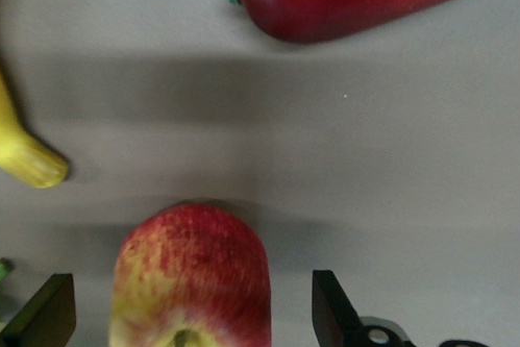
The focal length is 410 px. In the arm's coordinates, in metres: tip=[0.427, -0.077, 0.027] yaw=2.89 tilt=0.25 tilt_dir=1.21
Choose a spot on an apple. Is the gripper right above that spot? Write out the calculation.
Apple: pixel (190, 301)
Spot straight below the gripper: (195, 281)
Gap right in the image ≈ 0.000 m
Gap up in the image ≈ 0.009 m (as if seen from straight overhead; perspective puts the point's pixel below the landing spot)
Image right, in the arm's axes = (cos(yaw), sin(yaw)) = (cos(2.89), sin(2.89)) = (-0.969, 0.249)
Image up, in the arm's axes = (-sin(yaw), cos(yaw)) = (-0.249, -0.969)
Move = gap right × image right + gap up × image up = 0.000 × (-0.969, 0.249) + 0.009 × (-0.249, -0.969) = (-0.002, -0.009) m
Goal = tip + move = (0.427, -0.077) + (-0.002, -0.009) = (0.425, -0.086) m
Distance to move = √((-0.002)² + (-0.009)²) = 0.009 m
Lined up (within 0.02 m)? 0.009 < 0.02, so yes
